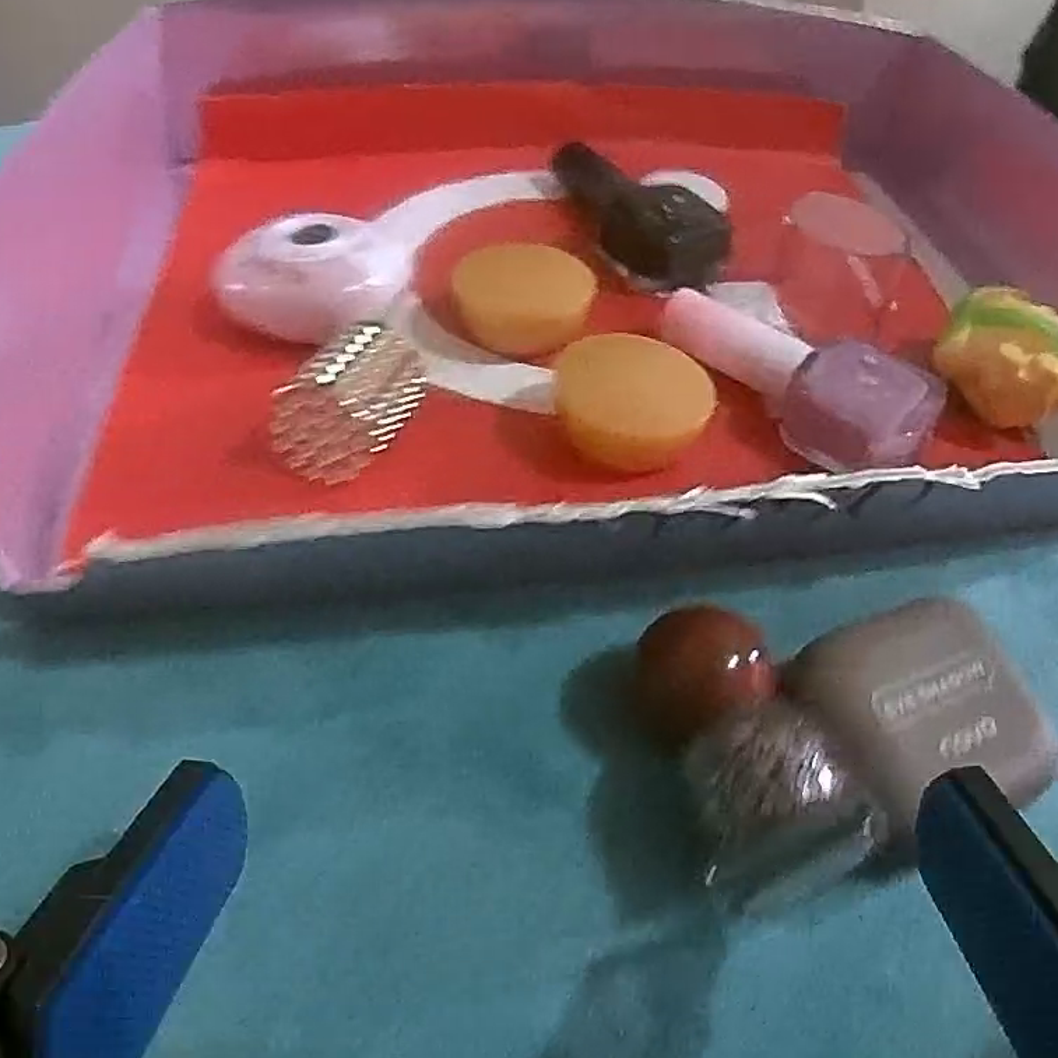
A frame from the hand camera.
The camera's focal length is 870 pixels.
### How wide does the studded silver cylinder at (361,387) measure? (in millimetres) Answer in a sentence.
The studded silver cylinder at (361,387) has a width of 24 mm.

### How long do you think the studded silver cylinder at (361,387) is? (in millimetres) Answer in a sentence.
Physically, the studded silver cylinder at (361,387) is about 38 mm in length.

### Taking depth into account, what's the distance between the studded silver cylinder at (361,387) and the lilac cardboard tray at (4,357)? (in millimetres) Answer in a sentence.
The studded silver cylinder at (361,387) and the lilac cardboard tray at (4,357) sit about 79 mm from each other.

